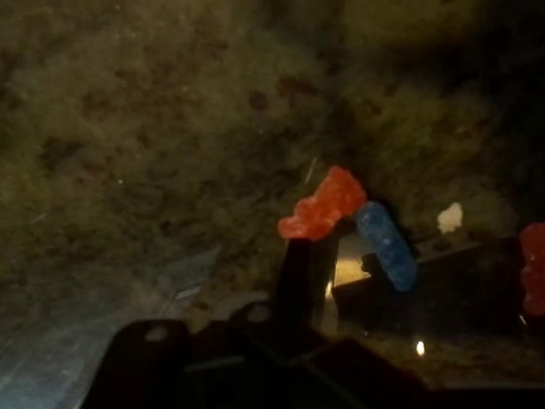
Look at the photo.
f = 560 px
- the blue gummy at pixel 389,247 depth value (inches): 6
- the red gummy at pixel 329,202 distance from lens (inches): 6
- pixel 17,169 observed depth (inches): 7
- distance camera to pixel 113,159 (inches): 7
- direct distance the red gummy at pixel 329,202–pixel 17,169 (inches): 4
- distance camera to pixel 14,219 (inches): 7
